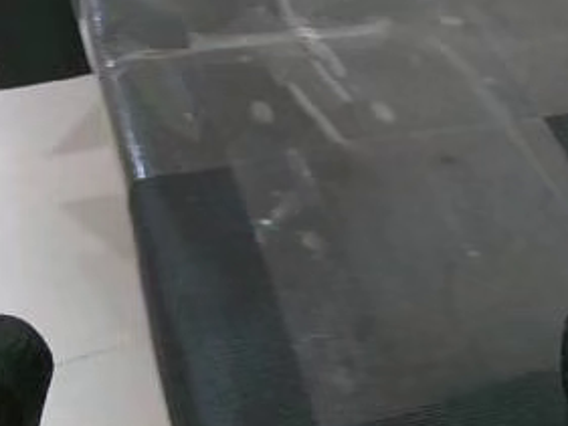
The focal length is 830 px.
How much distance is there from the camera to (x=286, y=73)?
0.731 ft

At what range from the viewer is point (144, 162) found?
19.9cm

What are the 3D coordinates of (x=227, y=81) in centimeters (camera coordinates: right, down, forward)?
(-1.5, -3.5, 22.0)

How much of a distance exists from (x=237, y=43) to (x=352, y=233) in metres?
0.072

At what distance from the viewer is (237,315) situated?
6.90 inches

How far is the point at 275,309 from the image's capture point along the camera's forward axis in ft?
0.582

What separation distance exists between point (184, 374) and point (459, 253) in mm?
67

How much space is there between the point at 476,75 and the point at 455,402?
0.096m

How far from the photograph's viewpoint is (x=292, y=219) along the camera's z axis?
7.58 inches

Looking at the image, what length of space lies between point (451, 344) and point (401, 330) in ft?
0.035

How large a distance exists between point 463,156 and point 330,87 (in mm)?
40

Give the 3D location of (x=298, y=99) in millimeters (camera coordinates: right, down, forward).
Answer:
(4, -29, 216)

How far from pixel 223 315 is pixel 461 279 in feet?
0.172

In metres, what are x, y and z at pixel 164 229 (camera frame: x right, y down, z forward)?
(-0.027, 0.004, 0.188)

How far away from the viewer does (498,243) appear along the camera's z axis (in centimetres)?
18.8

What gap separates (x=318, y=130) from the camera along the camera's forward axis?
0.688 feet

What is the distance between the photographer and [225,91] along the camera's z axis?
0.218 metres

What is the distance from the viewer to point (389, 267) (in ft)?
0.606
